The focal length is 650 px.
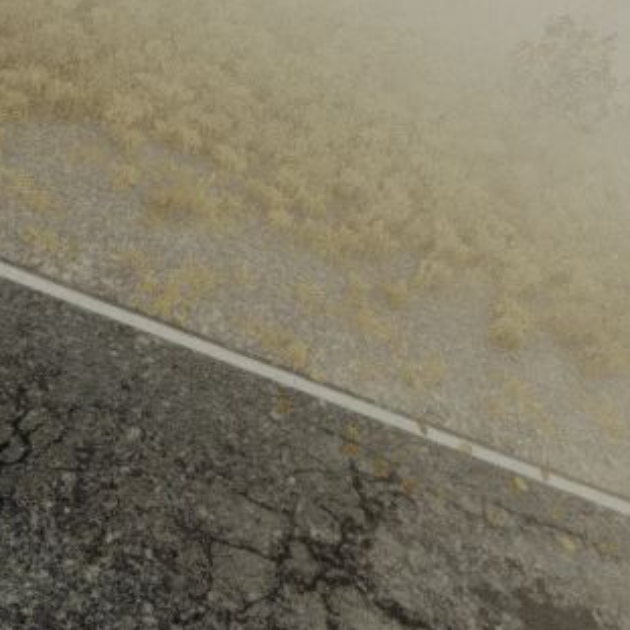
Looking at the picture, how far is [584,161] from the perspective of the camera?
14.6 m

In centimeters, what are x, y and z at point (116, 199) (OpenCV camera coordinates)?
(-242, -142, 758)

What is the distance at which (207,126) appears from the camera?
31.3 feet

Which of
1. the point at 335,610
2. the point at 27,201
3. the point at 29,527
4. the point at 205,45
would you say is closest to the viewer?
the point at 29,527

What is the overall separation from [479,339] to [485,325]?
367 mm

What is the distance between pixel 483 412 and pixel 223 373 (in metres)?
3.15

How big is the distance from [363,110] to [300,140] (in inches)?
93.8

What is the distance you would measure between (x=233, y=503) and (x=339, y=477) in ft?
3.50

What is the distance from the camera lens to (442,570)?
5.93m

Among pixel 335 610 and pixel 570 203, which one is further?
pixel 570 203

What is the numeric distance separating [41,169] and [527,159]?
9849 mm

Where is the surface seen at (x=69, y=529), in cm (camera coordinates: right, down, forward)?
(-171, 143, 473)

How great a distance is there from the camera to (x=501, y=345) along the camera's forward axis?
29.2 ft

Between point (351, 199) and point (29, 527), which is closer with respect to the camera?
point (29, 527)

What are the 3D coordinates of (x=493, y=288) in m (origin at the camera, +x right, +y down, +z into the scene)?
(2.57, -0.48, 9.83)

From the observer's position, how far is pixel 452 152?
1227 centimetres

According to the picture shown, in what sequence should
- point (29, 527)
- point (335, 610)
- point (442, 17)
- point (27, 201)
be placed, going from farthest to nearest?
point (442, 17) > point (27, 201) > point (335, 610) > point (29, 527)

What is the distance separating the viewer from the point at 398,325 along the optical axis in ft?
27.1

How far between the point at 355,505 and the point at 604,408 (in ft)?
14.3

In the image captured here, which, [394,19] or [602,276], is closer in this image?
[602,276]

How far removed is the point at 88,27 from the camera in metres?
10.1

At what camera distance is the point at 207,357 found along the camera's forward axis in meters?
6.38

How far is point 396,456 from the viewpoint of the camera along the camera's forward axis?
6.55 metres
